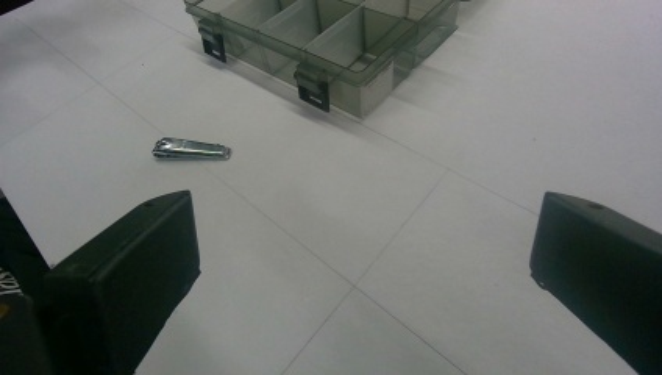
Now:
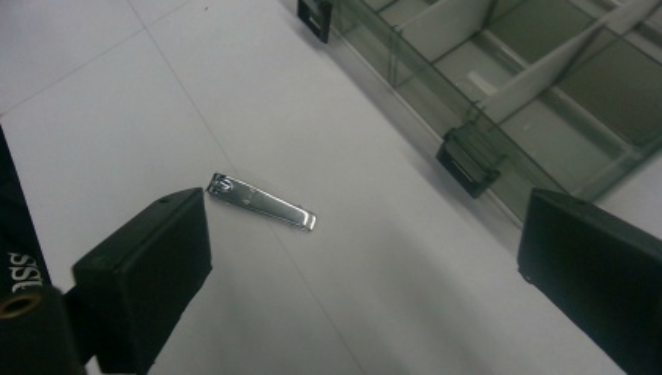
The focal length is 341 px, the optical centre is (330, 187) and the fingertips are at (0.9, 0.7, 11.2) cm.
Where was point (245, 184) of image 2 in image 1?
[178, 140]
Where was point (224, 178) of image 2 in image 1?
[163, 140]
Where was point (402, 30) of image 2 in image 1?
[259, 30]
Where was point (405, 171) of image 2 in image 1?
[284, 114]
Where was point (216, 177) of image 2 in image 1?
[158, 142]
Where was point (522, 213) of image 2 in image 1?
[358, 111]
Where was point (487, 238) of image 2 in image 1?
[341, 132]
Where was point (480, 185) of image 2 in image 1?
[324, 101]
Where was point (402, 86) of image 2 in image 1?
[277, 73]
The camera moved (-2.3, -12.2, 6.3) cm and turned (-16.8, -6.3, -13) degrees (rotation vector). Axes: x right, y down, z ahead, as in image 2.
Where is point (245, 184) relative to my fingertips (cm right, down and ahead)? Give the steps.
Match in image 1: (178, 140)
Lens distortion: small
Without the rotation = (178, 140) rotated by (16.8, 6.3, 13) degrees = (235, 3)
Parallax in y = 3 - 184 = -181 px
Pixels from centre = 3 - 187 = -184 px
Depth = (focal length * move down - pixels from centre * move ahead) / parallax = (341 * (-12.2) - (-184) * 6.3) / (-181) = (-4160.2 - (-1159.2)) / (-181) = -3001 / (-181) = 16.6 cm
Right of the camera = (x - centre x) * depth / focal length = (245 - 330) * 16.6 / 341 = -4.1 cm
Down from the camera = (y - centre y) * depth / focal length = (184 - 187) * 16.6 / 341 = -0.1 cm
From the fingertips = (right, down, depth) - fingertips = (-4.1, -0.1, 16.6) - (0.9, 0.7, 11.2) = (-5.0, -0.8, 5.4) cm
Would closing now pinch that exact spot? no
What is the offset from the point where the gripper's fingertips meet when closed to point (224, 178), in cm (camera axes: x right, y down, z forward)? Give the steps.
Match in image 1: (163, 140)
Lens distortion: small
Without the rotation = (163, 140) rotated by (16.8, 6.3, 13) degrees = (220, 0)
Parallax in y = 0 - 178 = -178 px
Pixels from centre = 0 - 187 = -187 px
Depth = (focal length * move down - pixels from centre * move ahead) / parallax = (341 * (-12.2) - (-187) * 6.3) / (-178) = (-4160.2 - (-1178.1)) / (-178) = -2982.1 / (-178) = 16.8 cm
Right of the camera = (x - centre x) * depth / focal length = (224 - 330) * 16.8 / 341 = -5.2 cm
Down from the camera = (y - centre y) * depth / focal length = (178 - 187) * 16.8 / 341 = -0.4 cm
From the fingertips = (right, down, depth) - fingertips = (-5.2, -0.4, 16.8) - (0.9, 0.7, 11.2) = (-6.1, -1.1, 5.6) cm
Would closing now pinch that exact spot? no
